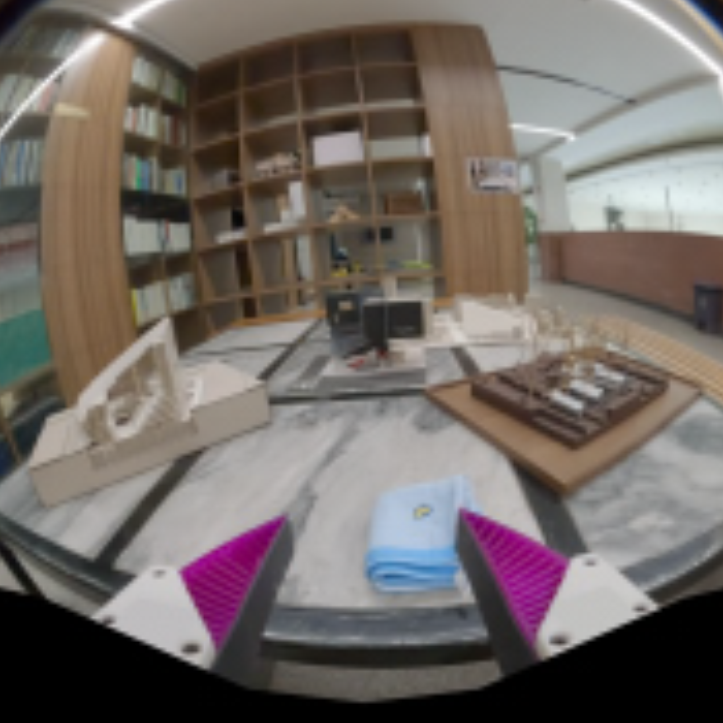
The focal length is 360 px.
[request] Give me the depth of pixel (609, 212).
A) 11.52 metres B) 5.27 metres
[reply] B
[request] I want the one farther from the camera, pixel (299, 344) or pixel (406, 464).
A) pixel (299, 344) B) pixel (406, 464)
[reply] A
[request] How far into the scene is pixel (634, 373), counting from the camera?
A) 1.05 metres B) 0.66 metres C) 1.66 metres
[reply] B
[request] How far is pixel (621, 237) located from pixel (609, 212)?
A) 1.22 metres B) 2.23 metres
[reply] A
[request] Let me know the depth of pixel (621, 237).
A) 8.11 metres B) 2.52 metres C) 4.52 metres
[reply] C
[request] Pixel (646, 258) — depth?
A) 0.76 metres B) 3.97 metres C) 2.28 metres D) 1.31 metres
[reply] B
